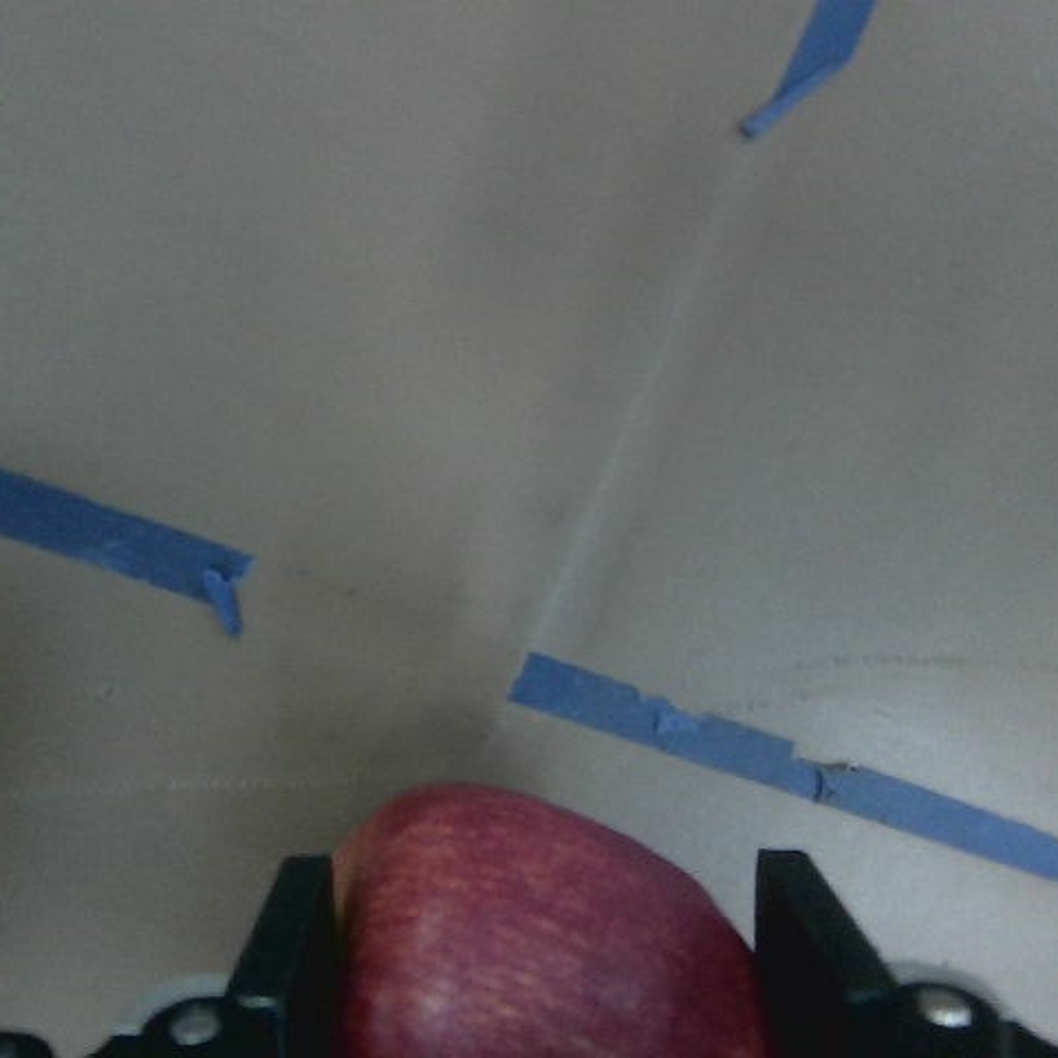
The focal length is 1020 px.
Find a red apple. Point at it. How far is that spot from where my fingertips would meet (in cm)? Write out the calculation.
Where the fingertips would meet: at (538, 898), depth ≈ 16.0 cm
Red apple: at (510, 926), depth ≈ 13.6 cm
Forward = object depth − fingertip depth = 13.6 − 16.0 = -2.4 cm
Right of the fingertips ≈ -0.6 cm
Down from the fingertips ≈ -0.5 cm
Distance = √(forward² + right² + down²) = √((-2.4)² + (-0.6)² + (-0.5)²) = 2.5 cm
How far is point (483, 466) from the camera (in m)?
0.170
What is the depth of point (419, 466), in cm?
16.8
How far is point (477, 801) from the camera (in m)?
0.148
